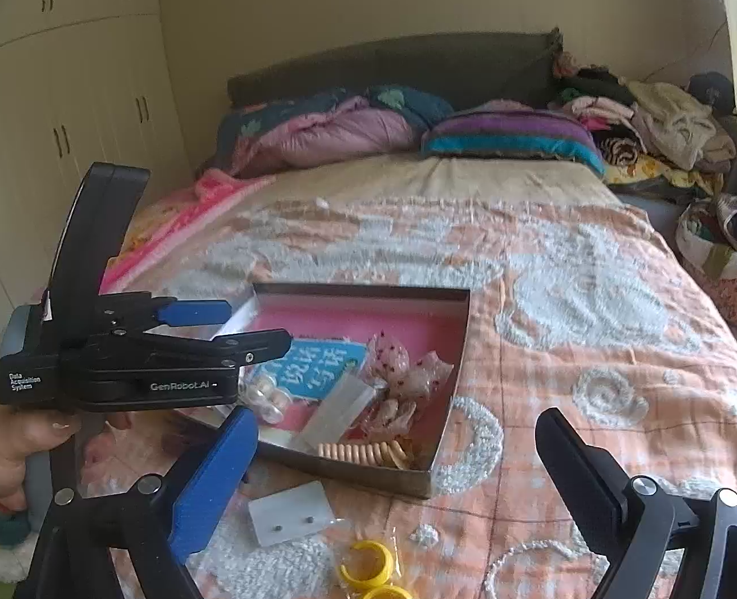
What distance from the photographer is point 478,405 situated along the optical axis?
0.28 meters

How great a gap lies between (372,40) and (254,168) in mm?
1278

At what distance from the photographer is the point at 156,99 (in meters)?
2.13

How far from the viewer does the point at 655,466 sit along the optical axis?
0.18 metres

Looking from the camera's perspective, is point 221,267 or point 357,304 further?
point 221,267

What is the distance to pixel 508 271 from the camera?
460mm

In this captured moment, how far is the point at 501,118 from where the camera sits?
1.02 metres

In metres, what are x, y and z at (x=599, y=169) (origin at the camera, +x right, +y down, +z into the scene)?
(0.780, -0.461, 0.949)

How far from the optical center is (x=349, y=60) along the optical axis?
1.79 meters

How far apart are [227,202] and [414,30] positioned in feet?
5.41

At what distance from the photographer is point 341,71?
183.5 centimetres

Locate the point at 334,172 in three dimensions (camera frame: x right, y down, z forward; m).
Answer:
(-0.126, -0.452, 1.190)

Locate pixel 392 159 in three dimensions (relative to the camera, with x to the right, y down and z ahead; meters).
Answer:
(0.082, -0.525, 1.238)

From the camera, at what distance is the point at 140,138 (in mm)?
2105

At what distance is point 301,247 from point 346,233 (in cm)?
8.9

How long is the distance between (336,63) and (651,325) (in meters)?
2.21

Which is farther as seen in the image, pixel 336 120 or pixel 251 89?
pixel 251 89

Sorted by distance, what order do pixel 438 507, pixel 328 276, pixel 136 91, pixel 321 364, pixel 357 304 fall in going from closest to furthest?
pixel 438 507 < pixel 321 364 < pixel 357 304 < pixel 328 276 < pixel 136 91

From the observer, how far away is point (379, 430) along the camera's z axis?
24.8cm

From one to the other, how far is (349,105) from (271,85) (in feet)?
3.63

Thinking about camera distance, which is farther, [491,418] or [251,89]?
[251,89]

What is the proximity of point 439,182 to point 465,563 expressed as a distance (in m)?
0.87

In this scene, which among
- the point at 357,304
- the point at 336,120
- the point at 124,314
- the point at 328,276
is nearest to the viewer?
the point at 124,314
